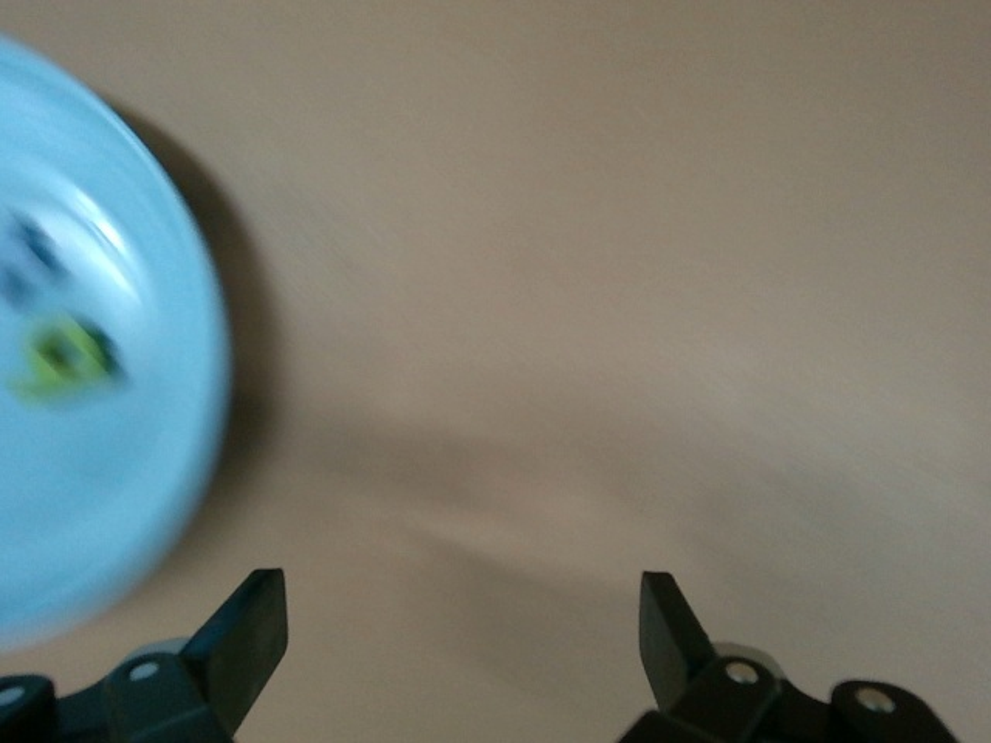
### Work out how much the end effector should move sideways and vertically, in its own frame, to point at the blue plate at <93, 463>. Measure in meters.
0.134 meters left and 0.028 meters up.

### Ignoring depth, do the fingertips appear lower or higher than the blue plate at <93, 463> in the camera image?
Lower.

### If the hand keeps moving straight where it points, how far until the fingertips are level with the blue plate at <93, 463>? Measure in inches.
~1.9 inches.

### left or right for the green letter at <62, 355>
Left.

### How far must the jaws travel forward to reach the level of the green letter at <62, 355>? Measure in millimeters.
~50 millimeters.

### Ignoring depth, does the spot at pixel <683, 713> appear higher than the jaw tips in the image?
No.

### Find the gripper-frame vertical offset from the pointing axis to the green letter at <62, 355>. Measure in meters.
0.066 meters up.

